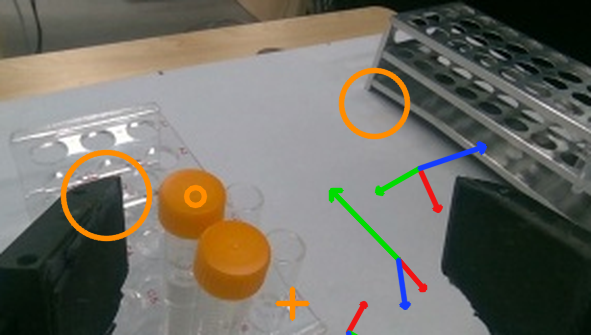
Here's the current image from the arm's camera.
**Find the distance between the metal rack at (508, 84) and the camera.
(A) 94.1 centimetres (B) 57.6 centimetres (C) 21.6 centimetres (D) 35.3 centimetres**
D

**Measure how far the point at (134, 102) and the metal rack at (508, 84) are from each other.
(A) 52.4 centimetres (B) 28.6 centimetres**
B

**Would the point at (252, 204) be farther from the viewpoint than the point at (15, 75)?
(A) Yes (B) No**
B

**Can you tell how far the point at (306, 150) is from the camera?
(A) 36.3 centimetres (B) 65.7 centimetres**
A

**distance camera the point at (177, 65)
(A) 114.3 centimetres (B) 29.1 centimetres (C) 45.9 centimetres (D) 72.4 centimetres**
C

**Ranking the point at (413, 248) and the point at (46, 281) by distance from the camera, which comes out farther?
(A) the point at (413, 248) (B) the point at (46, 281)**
A

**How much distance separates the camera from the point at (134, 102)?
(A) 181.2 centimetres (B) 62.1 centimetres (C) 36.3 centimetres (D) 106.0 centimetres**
C

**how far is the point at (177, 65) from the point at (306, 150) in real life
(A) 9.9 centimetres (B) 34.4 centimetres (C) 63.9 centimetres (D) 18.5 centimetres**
D

